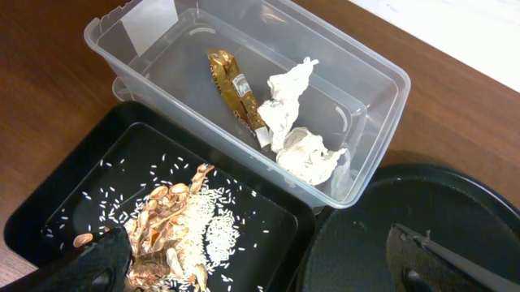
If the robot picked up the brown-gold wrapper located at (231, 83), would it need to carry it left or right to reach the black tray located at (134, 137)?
Left.

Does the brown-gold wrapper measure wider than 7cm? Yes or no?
No.

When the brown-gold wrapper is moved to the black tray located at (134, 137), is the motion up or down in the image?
Down.

